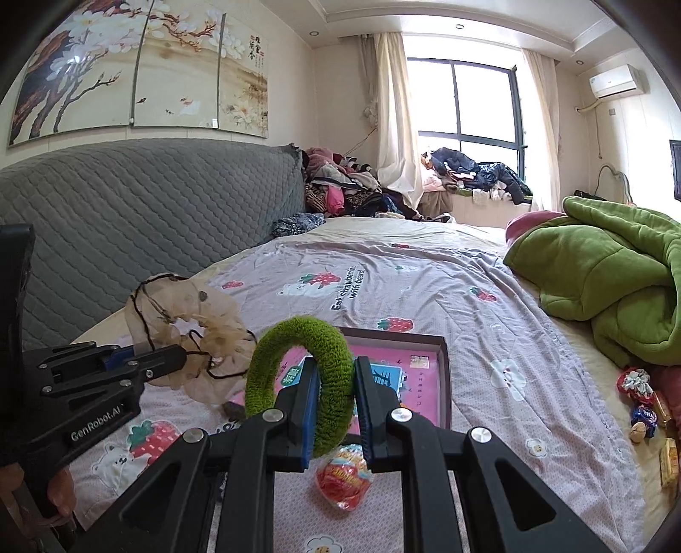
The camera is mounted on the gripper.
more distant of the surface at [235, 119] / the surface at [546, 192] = The surface at [546, 192].
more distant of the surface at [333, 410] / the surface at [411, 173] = The surface at [411, 173].
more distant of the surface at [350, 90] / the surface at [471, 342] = The surface at [350, 90].
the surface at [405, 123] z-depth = 211 cm.
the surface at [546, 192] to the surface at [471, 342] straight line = 271 cm.
